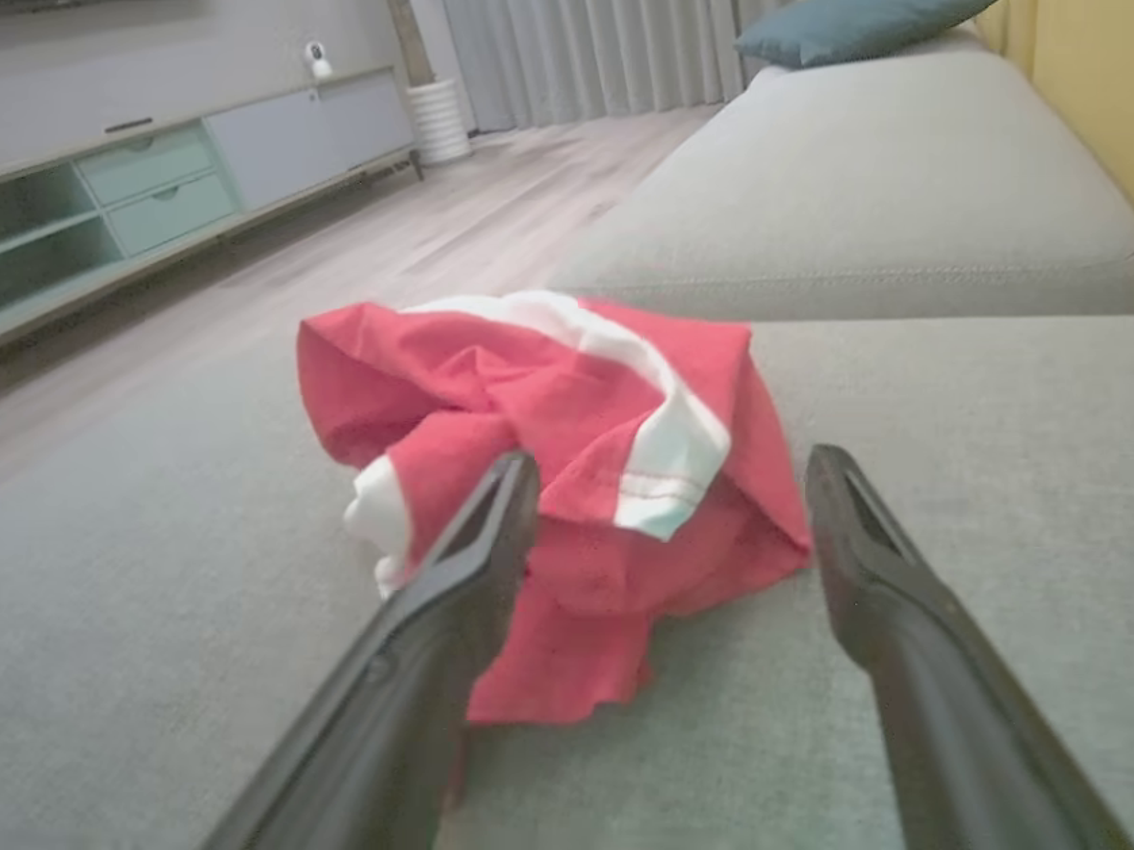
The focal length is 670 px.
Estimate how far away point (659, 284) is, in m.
0.602
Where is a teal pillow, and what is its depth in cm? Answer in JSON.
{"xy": [889, 12], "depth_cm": 142.1}
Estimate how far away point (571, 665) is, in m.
0.178
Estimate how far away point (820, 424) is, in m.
0.289
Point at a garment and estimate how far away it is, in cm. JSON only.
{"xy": [613, 387], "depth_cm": 18.8}
